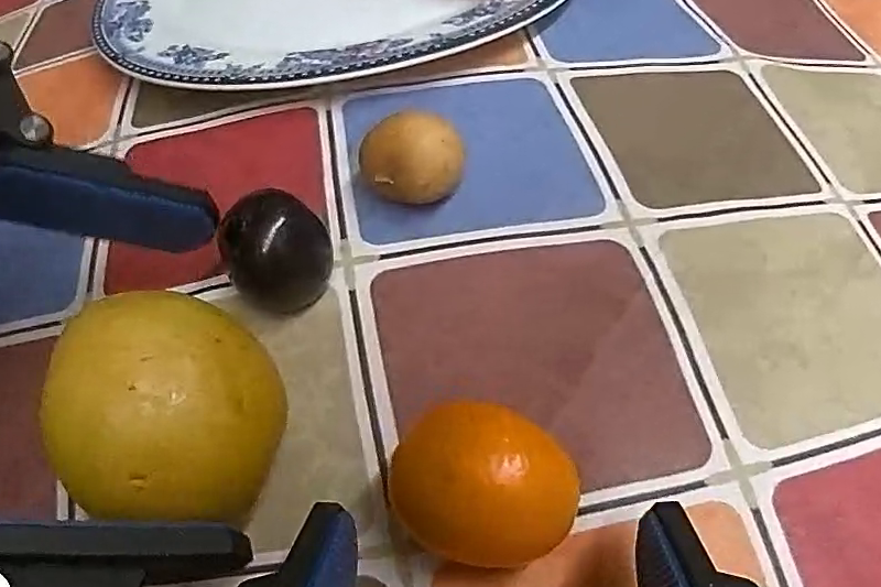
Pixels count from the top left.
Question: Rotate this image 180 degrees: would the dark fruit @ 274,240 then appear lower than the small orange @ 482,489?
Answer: yes

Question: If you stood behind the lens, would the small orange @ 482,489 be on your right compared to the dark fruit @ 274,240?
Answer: yes

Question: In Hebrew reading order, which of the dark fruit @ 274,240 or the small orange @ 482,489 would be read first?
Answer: the small orange

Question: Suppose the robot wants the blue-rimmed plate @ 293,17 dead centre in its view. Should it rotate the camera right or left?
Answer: left

